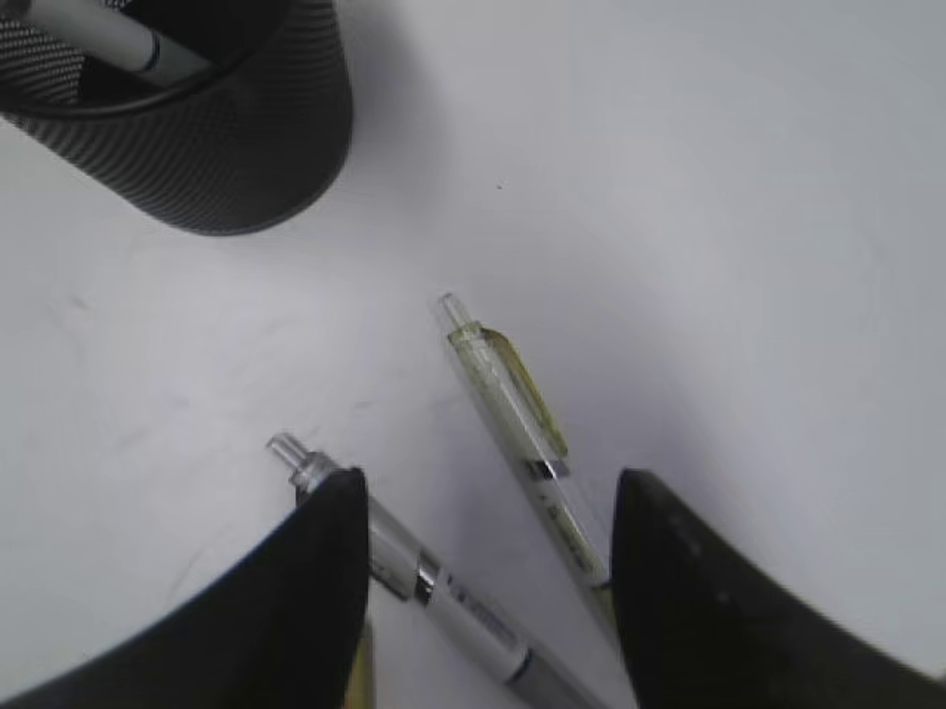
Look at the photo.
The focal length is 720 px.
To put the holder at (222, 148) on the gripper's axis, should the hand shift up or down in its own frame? up
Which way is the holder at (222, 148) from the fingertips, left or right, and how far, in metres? left: 0.055
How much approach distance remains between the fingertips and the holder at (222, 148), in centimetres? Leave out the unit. 5.3
